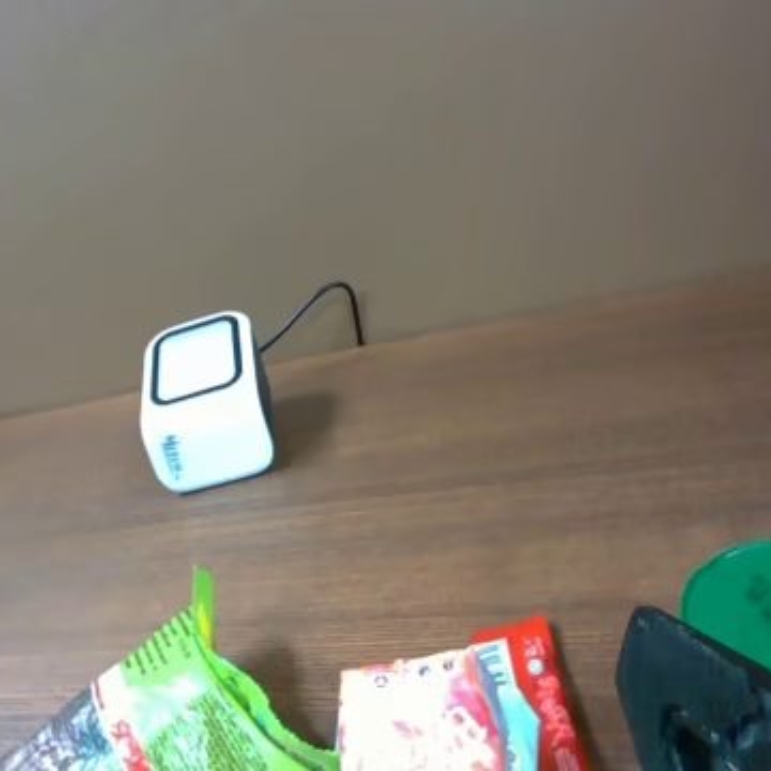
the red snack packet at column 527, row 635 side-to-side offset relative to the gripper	10.4 cm right
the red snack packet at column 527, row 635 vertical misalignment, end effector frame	15.1 cm down
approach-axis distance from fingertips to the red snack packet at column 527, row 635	15.6 cm
